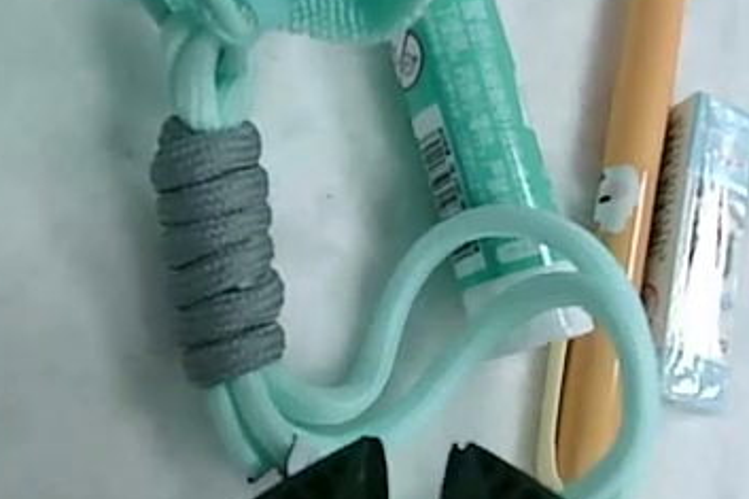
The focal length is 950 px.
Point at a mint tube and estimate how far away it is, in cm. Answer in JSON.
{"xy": [478, 109], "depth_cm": 14.9}
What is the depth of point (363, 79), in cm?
16.4
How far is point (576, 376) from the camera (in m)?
0.163
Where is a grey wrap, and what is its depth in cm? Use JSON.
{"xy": [215, 249], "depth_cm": 12.7}
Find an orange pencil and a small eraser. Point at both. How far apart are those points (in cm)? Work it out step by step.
Orange pencil: at (635, 149), depth ≈ 17.5 cm
Small eraser: at (699, 249), depth ≈ 17.3 cm
Difference in the image plane ≈ 2.2 cm
Depth difference = 17.5 - 17.3 = 0.2 cm
Straight-line distance = sqrt(difference in the image plane^2 + depth difference^2) = sqrt(2.2^2 + 0.2^2) = 2.2 cm
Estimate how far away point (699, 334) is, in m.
0.170
